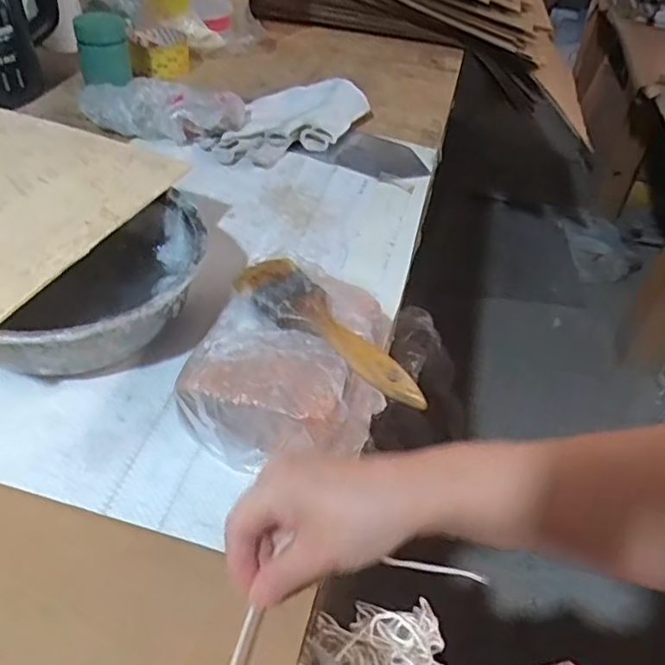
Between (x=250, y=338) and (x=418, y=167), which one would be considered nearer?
(x=250, y=338)

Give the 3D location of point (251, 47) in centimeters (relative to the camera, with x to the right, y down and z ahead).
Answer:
(-13.9, -49.1, 104.5)

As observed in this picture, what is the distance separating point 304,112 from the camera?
31.35 inches

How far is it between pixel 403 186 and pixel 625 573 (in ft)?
1.741

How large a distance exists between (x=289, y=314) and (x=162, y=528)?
16.8 centimetres

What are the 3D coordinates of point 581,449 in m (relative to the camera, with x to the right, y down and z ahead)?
(0.135, 0.063, 0.328)

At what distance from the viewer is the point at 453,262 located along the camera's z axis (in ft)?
5.769

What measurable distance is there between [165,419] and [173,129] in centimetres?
43.7

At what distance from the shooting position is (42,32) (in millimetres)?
862

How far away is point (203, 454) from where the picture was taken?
42.7 cm

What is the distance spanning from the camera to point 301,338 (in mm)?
447

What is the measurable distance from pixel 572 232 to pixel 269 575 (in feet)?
6.594

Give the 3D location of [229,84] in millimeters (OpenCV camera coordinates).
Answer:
(-165, -398, 970)

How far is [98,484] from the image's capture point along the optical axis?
409 millimetres

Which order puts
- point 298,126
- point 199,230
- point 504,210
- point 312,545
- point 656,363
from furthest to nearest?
point 504,210 → point 656,363 → point 298,126 → point 199,230 → point 312,545

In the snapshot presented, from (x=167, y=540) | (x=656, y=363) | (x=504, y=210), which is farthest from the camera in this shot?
(x=504, y=210)

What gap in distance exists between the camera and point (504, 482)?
12.56 inches

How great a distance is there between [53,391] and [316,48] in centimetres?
85.4

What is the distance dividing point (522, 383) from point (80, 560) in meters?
1.433

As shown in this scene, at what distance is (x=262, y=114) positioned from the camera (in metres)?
0.789

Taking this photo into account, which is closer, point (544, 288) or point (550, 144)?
point (544, 288)

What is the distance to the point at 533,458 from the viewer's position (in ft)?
1.069
